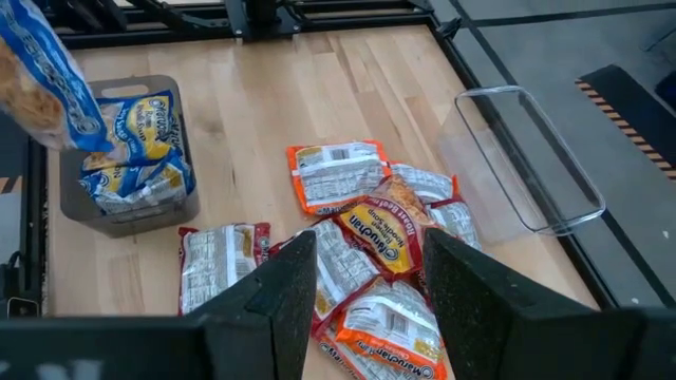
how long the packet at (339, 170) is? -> Best guess, 14.3 cm.
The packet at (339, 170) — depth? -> It's about 50.7 cm away.
